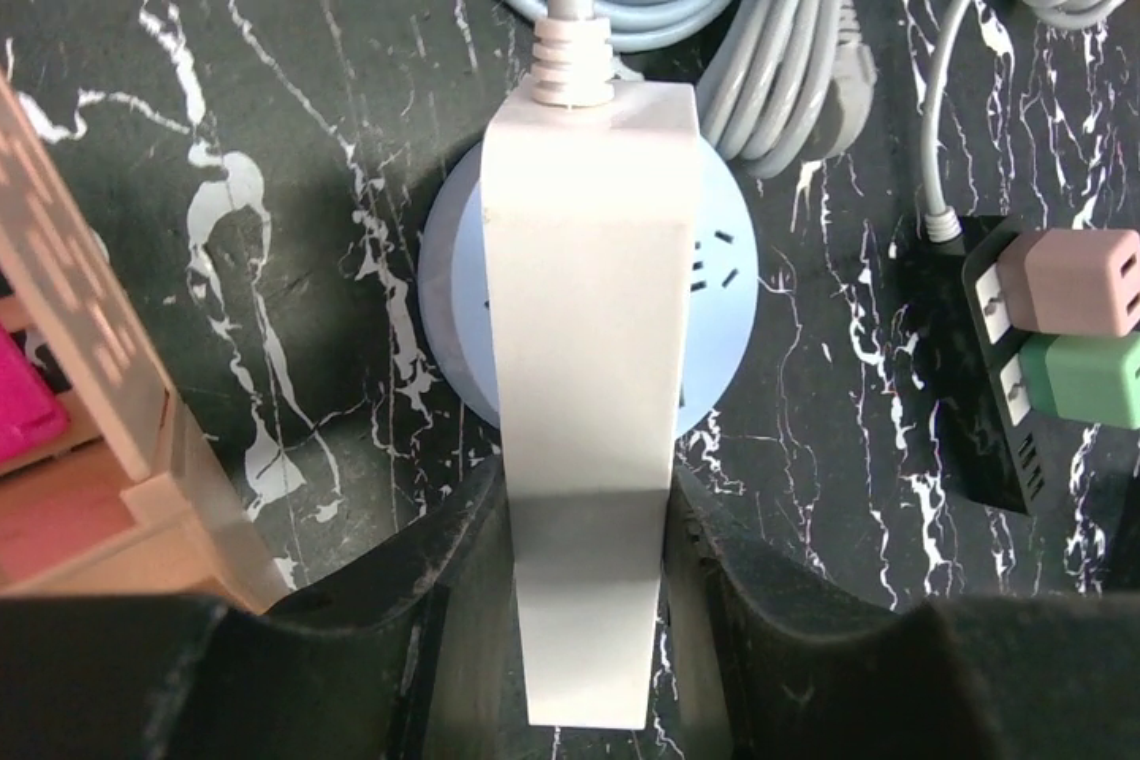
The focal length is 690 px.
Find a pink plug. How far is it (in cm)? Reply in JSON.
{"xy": [1072, 284], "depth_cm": 27.8}
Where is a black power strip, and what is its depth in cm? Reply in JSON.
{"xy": [969, 396], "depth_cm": 33.2}
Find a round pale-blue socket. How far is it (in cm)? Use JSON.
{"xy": [724, 309], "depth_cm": 22.6}
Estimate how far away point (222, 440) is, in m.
0.182
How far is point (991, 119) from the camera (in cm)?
33.3
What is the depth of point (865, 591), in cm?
34.0
